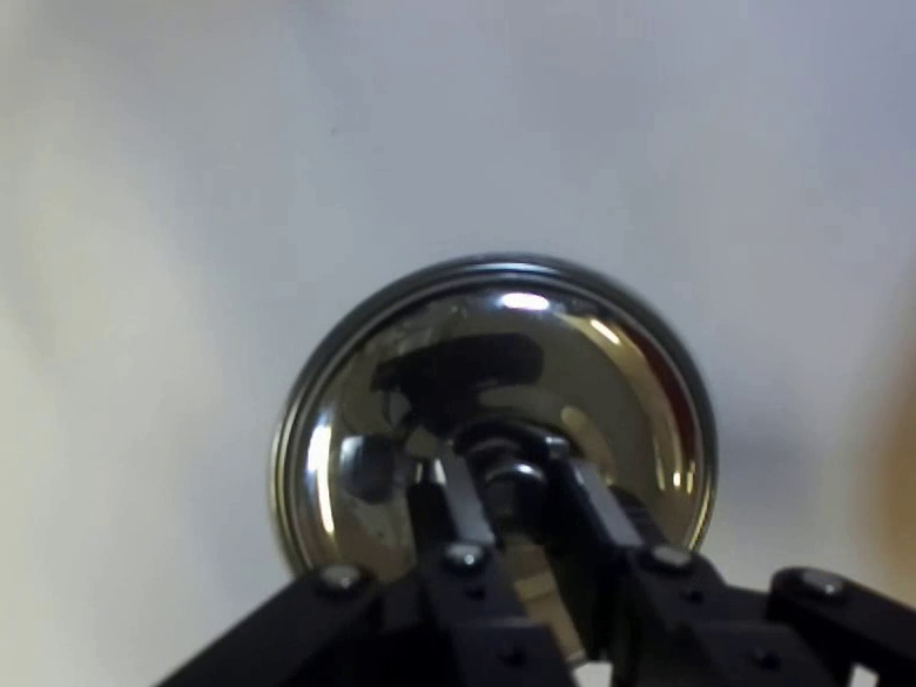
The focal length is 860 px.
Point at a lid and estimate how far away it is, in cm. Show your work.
Pixel: (502, 336)
Edge pixels: (277, 434), (704, 389)
Size in the image = √((704 - 277)² + (434 - 389)²) = 429 px
Physical size ≈ 8.6 cm
Distance from the camera = focal length × physical size / size in the image = 860 × 8.6 / 429 = 17.2 cm
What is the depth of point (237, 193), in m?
0.167
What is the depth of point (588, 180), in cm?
16.8
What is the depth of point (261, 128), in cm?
16.5
